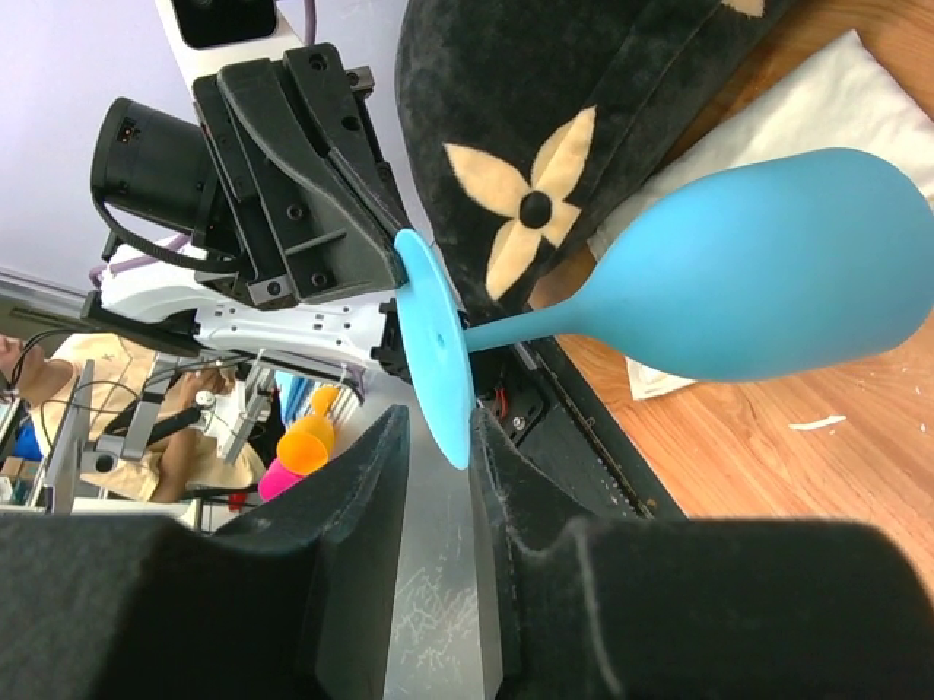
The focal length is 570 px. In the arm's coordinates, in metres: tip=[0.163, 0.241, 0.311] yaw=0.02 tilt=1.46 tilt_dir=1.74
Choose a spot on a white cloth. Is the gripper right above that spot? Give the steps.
White cloth: at (838, 101)
Going straight down, the gripper lands at: (893, 548)
Error right in the image ≈ 0.071 m (measured parallel to the ground, though from here the point appears left of the landing spot)
Error up in the image ≈ 0.282 m
Image right, in the arm's axes = (cos(yaw), sin(yaw)) = (cos(0.02), sin(0.02)) = (1.000, 0.020)
Image up, in the arm's axes = (-sin(yaw), cos(yaw)) = (-0.020, 1.000)
Move = error right × image right + error up × image up = 0.071 × (1.000, 0.020) + 0.282 × (-0.020, 1.000) = (0.065, 0.283) m
Target = tip + move = (0.163, 0.241) + (0.065, 0.283) = (0.228, 0.524) m
Length of the move = √(0.065² + 0.283²) = 0.290 m
Lined up (within 0.02 m)? 0.290 ≥ 0.02, so no
